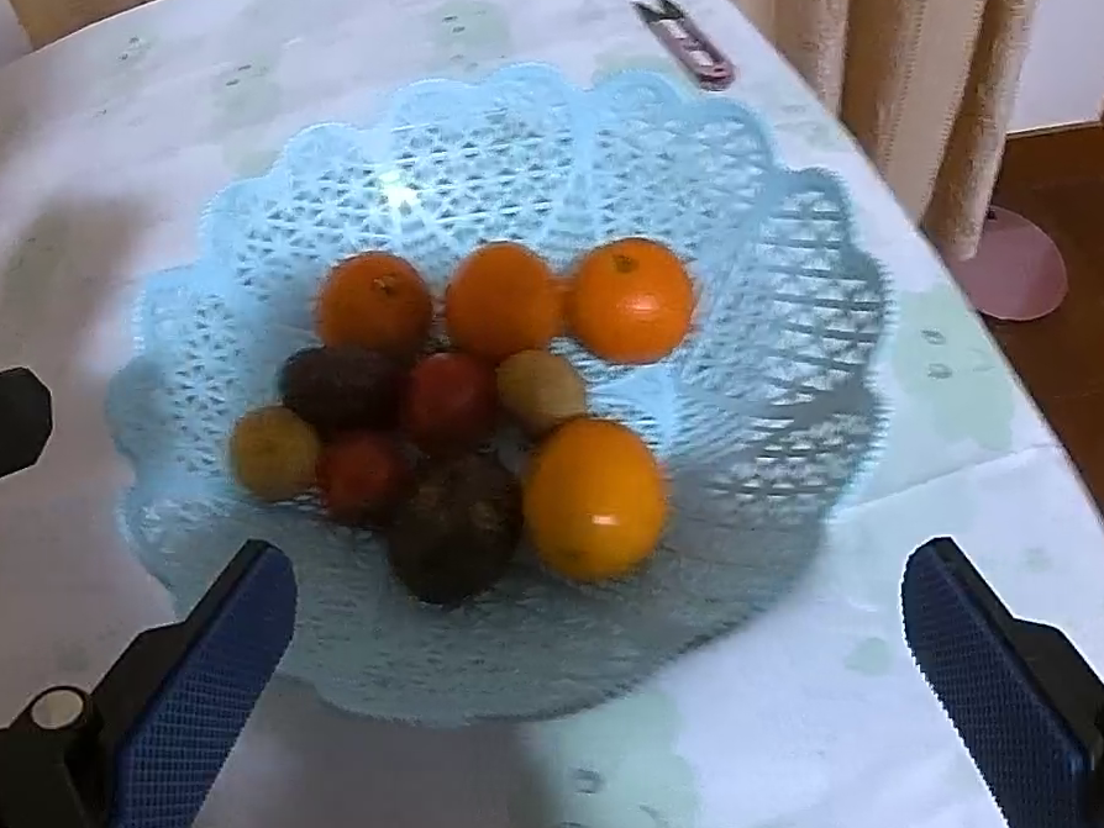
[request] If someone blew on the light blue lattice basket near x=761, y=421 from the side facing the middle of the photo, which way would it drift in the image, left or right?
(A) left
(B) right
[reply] B
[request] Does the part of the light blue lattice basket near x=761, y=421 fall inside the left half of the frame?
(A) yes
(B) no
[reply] B
